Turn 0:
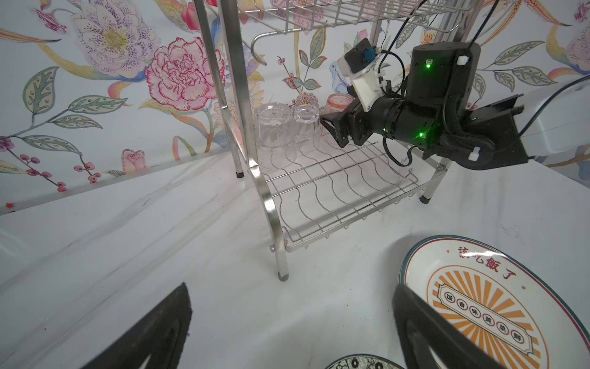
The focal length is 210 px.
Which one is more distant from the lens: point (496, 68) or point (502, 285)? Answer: point (496, 68)
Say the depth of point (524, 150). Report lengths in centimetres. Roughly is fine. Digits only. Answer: 22
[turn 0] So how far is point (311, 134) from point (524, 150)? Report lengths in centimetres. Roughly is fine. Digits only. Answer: 29
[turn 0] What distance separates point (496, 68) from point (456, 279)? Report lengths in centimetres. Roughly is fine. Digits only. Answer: 61
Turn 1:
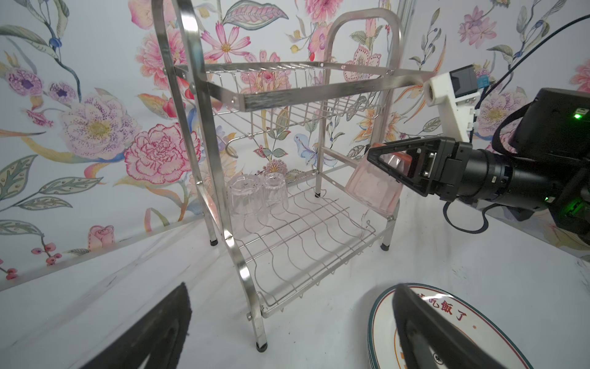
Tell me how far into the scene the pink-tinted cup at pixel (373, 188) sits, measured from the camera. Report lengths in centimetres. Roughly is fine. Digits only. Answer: 29
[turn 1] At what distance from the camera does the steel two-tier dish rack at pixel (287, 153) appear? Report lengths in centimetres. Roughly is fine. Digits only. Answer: 69
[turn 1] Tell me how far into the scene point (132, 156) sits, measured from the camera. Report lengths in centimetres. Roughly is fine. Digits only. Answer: 45
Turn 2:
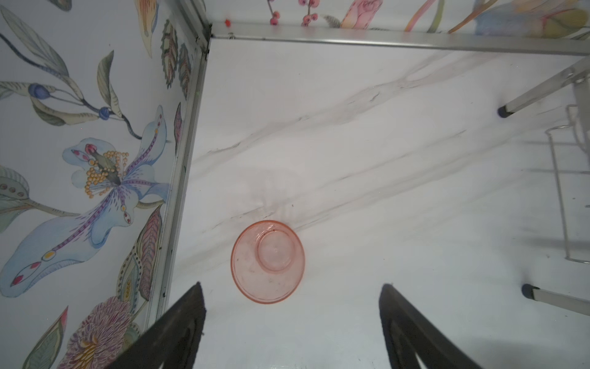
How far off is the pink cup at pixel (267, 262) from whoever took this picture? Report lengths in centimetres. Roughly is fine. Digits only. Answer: 28
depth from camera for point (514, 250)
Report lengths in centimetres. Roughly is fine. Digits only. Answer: 27
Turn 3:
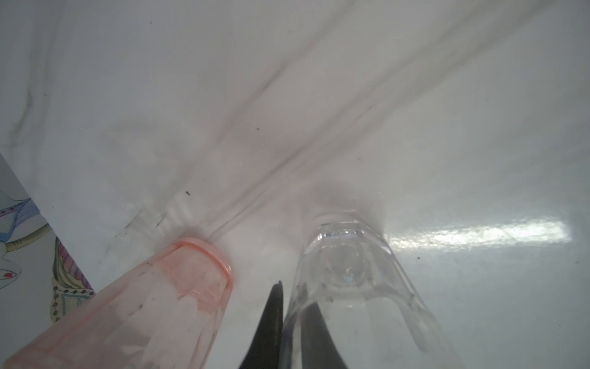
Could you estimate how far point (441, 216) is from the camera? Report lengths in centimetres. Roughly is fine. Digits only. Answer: 10
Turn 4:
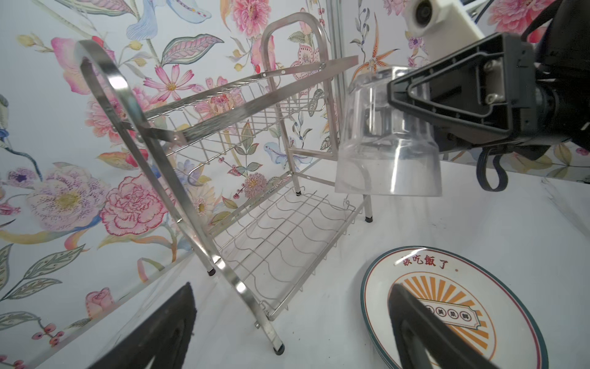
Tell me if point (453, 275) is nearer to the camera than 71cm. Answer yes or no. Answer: yes
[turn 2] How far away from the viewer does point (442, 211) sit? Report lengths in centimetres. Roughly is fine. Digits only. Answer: 28
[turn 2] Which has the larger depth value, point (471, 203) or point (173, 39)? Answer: point (173, 39)
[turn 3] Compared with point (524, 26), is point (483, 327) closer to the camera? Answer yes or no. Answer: no
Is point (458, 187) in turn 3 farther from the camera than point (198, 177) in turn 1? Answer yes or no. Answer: no
